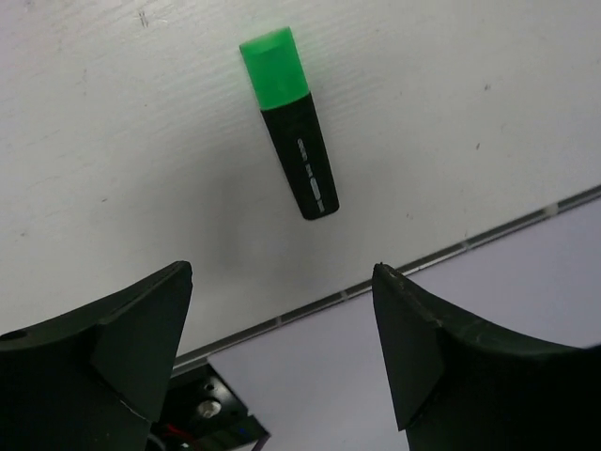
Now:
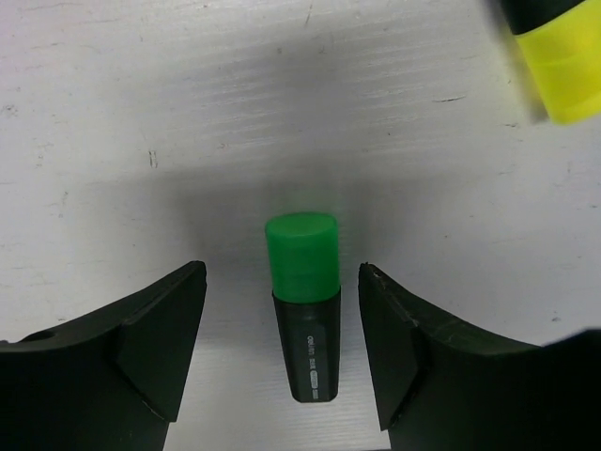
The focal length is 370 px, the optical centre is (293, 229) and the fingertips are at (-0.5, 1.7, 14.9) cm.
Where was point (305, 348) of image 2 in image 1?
[299, 157]
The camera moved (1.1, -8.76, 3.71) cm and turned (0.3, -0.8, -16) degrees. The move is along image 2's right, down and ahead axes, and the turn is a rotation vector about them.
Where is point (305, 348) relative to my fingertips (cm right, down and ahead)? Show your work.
In image 1: (299, 157)
Lens distortion: small
Without the rotation = (299, 157) rotated by (-0.3, 0.8, 16) degrees = (323, 164)
Shift in y = 164 - 348 = -184 px
Pixels from centre = 164 - 229 = -65 px
Depth = (focal length * move down - pixels from centre * move ahead) / shift = (370 * (-8.76) - (-65) * 3.71) / (-184) = (-3241.2 - (-241.15)) / (-184) = -3000.05 / (-184) = 16.3 cm
Right of the camera = (x - centre x) * depth / focal length = (305 - 293) * 16.3 / 370 = 0.5 cm
Down from the camera = (y - centre y) * depth / focal length = (348 - 229) * 16.3 / 370 = 5.2 cm
From the fingertips = (right, down, depth) - fingertips = (0.5, 5.2, 16.3) - (-0.5, 1.7, 14.9) = (1.0, 3.5, 1.4) cm
Would closing now pinch that exact spot? no
